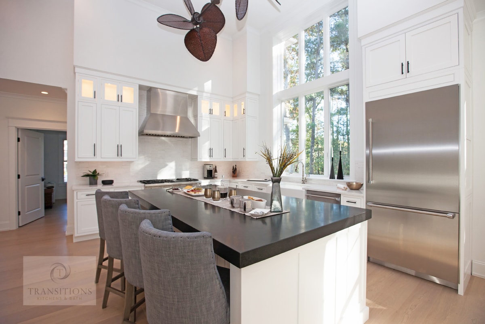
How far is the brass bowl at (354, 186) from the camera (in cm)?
315.4
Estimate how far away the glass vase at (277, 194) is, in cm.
165.3
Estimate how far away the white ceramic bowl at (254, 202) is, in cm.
176.4
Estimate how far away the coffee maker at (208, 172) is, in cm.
555.5
